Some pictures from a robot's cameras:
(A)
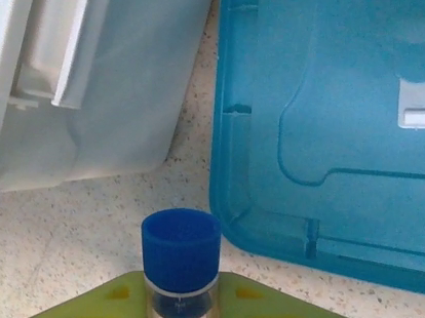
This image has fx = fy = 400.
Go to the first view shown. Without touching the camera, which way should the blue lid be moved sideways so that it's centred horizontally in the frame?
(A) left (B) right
A
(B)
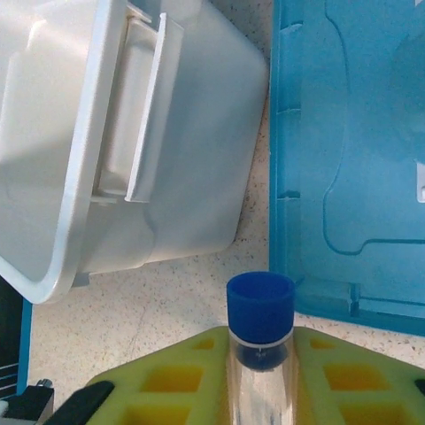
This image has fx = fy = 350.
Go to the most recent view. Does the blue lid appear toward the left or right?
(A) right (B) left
A
